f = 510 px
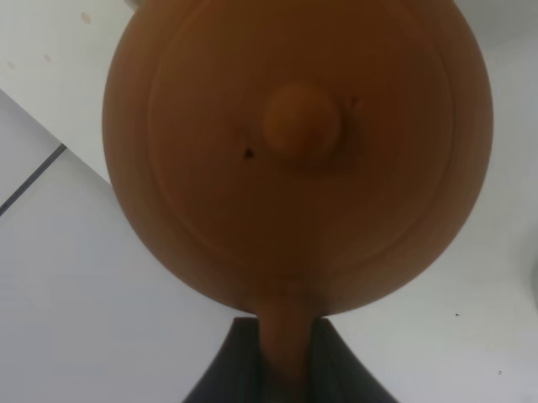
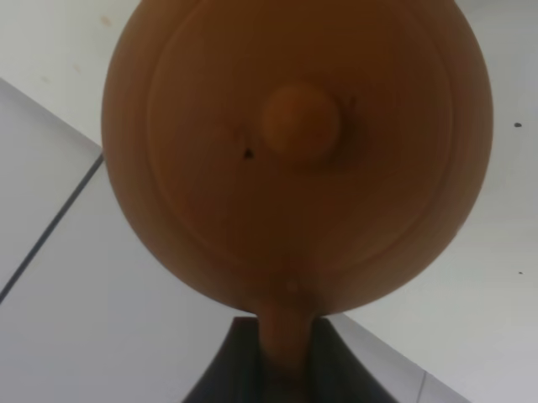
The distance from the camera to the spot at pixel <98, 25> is 25.5 cm.
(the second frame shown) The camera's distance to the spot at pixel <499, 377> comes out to 40.7 cm.
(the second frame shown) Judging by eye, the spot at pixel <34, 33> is 27.4 cm from the camera.
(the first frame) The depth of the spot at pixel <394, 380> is 40.2 cm.
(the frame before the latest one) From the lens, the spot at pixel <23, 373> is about 36.6 cm away.
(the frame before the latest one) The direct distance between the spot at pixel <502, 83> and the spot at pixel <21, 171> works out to 29.2 cm.
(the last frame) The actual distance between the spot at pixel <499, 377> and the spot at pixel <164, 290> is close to 27.0 cm.
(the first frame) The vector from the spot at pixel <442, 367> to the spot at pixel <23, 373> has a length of 29.6 cm.
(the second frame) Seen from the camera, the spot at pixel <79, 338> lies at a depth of 37.0 cm.
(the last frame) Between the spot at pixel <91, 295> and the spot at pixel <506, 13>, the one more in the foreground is the spot at pixel <506, 13>.
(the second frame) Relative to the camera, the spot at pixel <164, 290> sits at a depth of 37.8 cm.
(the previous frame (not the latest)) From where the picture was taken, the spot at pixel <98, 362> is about 37.8 cm away.
